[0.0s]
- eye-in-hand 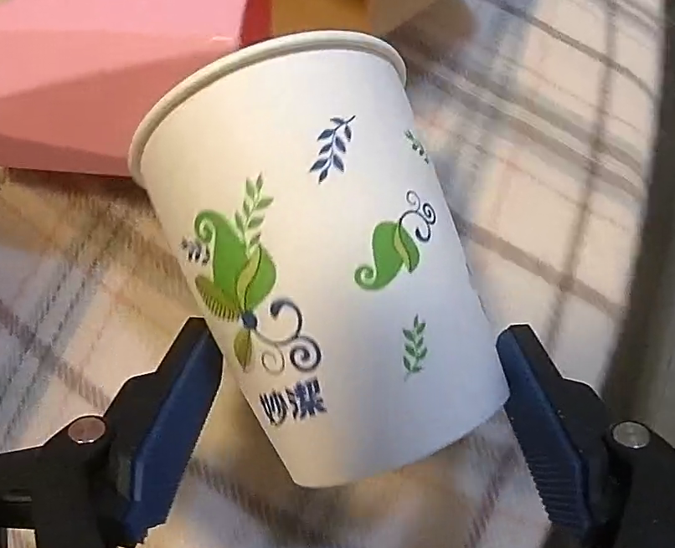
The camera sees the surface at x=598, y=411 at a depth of 8.5 cm.
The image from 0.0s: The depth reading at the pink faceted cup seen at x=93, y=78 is 10.3 cm.
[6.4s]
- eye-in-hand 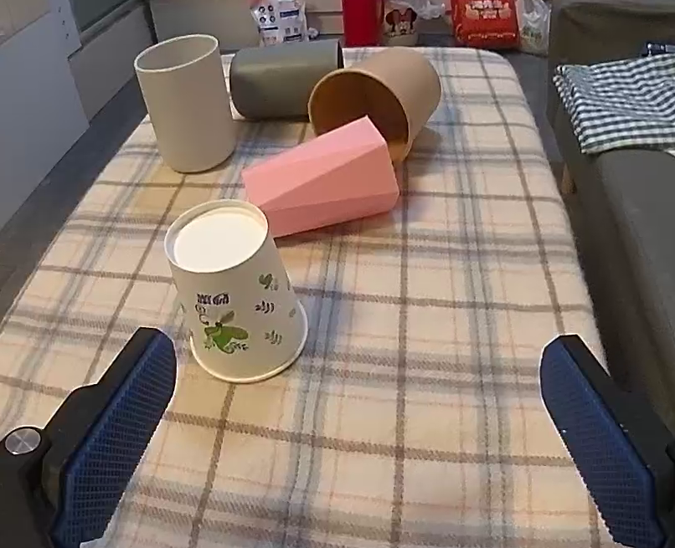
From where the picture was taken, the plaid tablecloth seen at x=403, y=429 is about 25.6 cm away.
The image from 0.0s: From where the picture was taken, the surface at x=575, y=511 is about 7.1 cm away.
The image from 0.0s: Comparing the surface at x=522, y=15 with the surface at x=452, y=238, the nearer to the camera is the surface at x=452, y=238.
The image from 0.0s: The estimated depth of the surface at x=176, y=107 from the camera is 9.6 cm.
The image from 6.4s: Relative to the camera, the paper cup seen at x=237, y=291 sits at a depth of 24.4 cm.
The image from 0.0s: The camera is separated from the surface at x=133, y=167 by 11.1 cm.
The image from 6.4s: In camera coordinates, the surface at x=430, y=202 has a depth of 37.8 cm.
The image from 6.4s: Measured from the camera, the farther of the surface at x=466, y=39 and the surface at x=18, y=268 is the surface at x=466, y=39.
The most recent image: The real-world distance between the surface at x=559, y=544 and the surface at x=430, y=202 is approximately 25.6 cm.
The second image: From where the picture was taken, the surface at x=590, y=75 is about 86.0 cm away.
